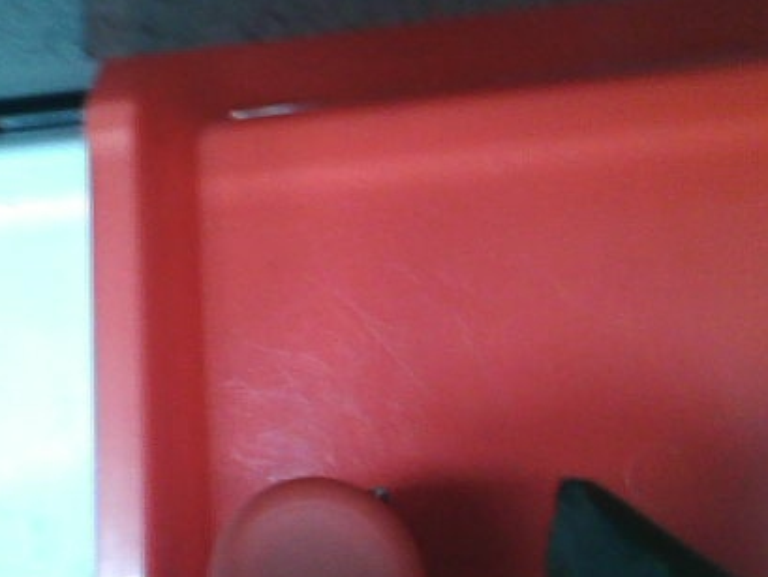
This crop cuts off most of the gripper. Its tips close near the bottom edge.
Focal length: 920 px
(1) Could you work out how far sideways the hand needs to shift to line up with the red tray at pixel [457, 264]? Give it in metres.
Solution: 0.049 m to the right
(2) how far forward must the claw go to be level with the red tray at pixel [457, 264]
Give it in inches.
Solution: 5.3 in
